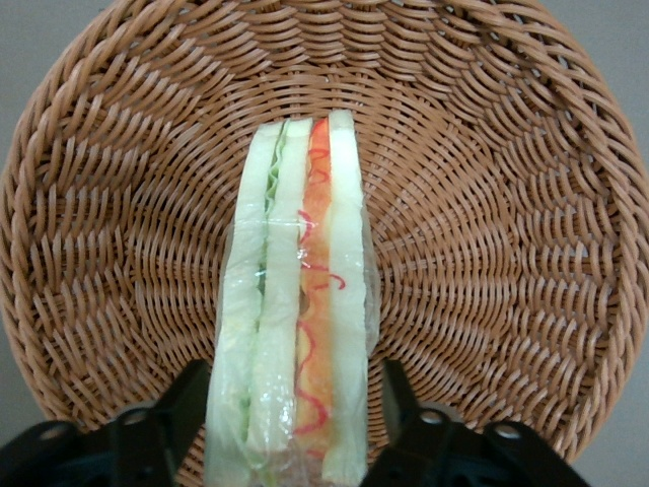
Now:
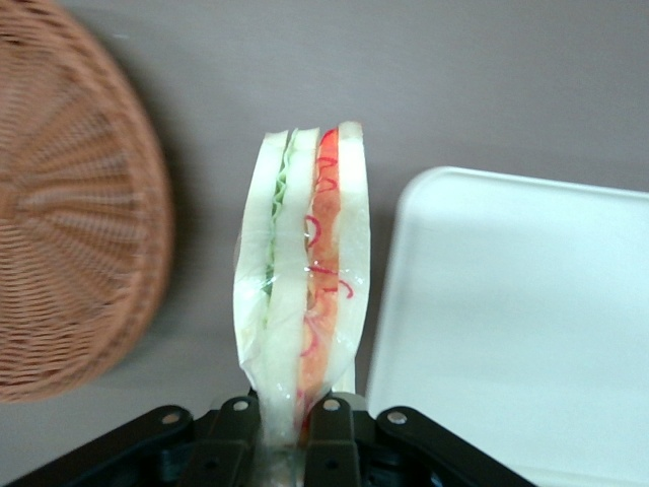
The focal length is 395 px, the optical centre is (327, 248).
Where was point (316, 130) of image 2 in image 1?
moved
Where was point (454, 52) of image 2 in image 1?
out of view
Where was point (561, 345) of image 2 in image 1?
out of view
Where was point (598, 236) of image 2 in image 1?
out of view
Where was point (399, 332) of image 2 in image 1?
out of view
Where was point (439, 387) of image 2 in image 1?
out of view
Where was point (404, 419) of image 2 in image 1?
on the gripper
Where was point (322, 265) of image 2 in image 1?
moved
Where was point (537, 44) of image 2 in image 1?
out of view
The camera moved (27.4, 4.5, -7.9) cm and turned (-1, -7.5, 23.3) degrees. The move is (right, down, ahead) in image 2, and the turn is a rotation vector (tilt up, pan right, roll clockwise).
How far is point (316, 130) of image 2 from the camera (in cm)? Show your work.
Match in image 1: it moved, so can't triangulate
Estimated depth ≈ 18.1 cm
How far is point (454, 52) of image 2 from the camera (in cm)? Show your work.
Match in image 1: out of view, so can't triangulate
Estimated depth ≈ 27.0 cm
